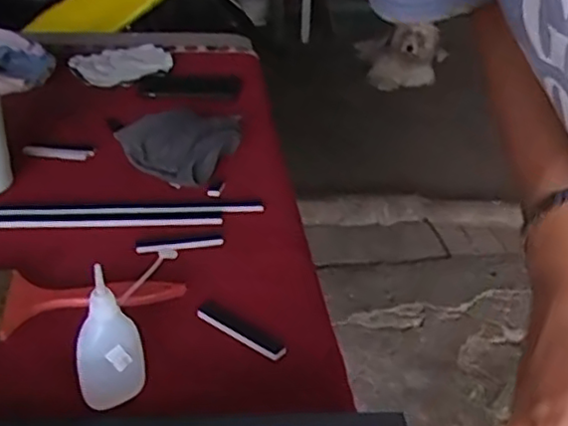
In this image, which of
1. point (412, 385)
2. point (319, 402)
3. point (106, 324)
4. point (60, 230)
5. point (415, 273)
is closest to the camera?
point (106, 324)

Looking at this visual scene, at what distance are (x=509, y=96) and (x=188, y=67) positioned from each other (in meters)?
0.80

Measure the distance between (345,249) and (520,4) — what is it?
5.647ft

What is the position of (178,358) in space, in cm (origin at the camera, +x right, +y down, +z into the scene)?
(-8.0, 11.1, 51.3)

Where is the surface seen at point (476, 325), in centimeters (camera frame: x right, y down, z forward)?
(50.3, 29.5, 180.2)

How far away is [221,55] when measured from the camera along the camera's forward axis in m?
1.19

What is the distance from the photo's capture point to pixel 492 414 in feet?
4.85

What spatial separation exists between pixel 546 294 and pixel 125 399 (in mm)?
294

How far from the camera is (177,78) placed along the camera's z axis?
1.07 m

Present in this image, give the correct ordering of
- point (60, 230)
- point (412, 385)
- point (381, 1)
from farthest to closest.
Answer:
point (412, 385) → point (60, 230) → point (381, 1)

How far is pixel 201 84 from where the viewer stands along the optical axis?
1.04 m

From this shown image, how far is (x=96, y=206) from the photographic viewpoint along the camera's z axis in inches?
28.01

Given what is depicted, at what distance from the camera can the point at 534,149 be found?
36.2 centimetres

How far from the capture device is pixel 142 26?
1.96 m

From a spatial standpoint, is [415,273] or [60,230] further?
[415,273]

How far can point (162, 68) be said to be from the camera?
3.619 ft

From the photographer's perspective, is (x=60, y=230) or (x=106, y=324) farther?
(x=60, y=230)

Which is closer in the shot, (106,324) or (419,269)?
(106,324)

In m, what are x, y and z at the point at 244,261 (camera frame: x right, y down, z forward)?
(-0.038, 0.045, 0.639)

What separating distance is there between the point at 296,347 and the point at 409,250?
5.204ft

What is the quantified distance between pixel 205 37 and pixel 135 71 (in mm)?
201

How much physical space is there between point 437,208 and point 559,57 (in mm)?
2036

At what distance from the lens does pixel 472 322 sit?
1808mm
